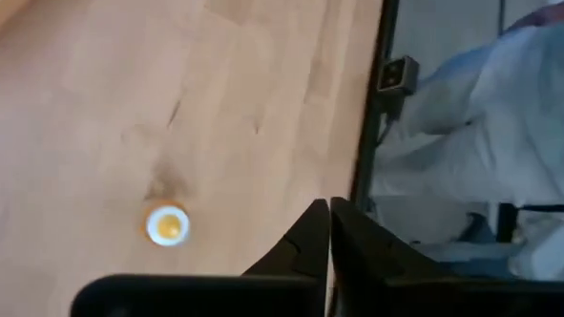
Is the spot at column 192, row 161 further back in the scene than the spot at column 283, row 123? no
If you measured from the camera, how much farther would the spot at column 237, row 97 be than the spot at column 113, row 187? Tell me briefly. 0.066 meters behind.
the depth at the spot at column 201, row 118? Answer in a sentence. It's 0.328 meters away.
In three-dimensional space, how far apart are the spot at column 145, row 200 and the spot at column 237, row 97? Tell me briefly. ~0.144 meters
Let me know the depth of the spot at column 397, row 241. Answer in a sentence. It's roughly 0.070 meters from the lens.
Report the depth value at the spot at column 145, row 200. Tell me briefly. Around 0.295 meters.
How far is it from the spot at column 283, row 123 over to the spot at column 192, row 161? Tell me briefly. About 0.119 meters.
